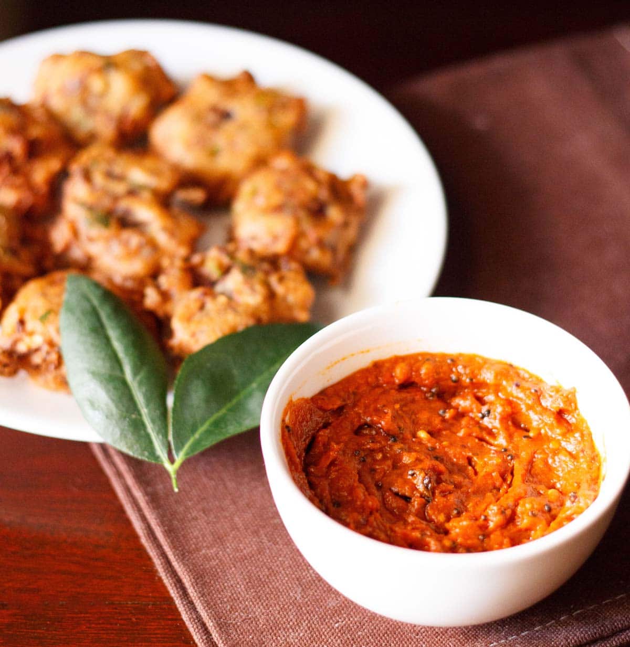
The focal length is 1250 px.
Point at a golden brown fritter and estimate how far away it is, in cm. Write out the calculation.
Position in the image: (226, 130)
Edges: (156, 149), (305, 107)
Size in the image = √((305 - 156)² + (149 - 107)²) = 155 px
True size ≈ 4.8 cm
Distance from the camera = focal length · true size / size in the image = 1250 · 4.8 / 155 = 38.7 cm
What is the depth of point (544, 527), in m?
0.262
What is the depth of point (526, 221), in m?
0.387
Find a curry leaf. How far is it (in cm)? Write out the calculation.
Position in the image: (114, 371)
Edges: (74, 274), (169, 470)
Size in the image = √((169 - 74)² + (470 - 274)²) = 218 px
True size ≈ 5.5 cm
Distance from the camera = focal length · true size / size in the image = 1250 · 5.5 / 218 = 31.5 cm
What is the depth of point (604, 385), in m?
0.273
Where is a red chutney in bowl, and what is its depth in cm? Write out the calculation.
Position in the image: (444, 454)
Edges: (284, 441), (600, 464)
Size in the image = √((600 - 284)² + (464 - 441)²) = 317 px
True size ≈ 7.0 cm
Distance from the camera = focal length · true size / size in the image = 1250 · 7.0 / 317 = 27.6 cm
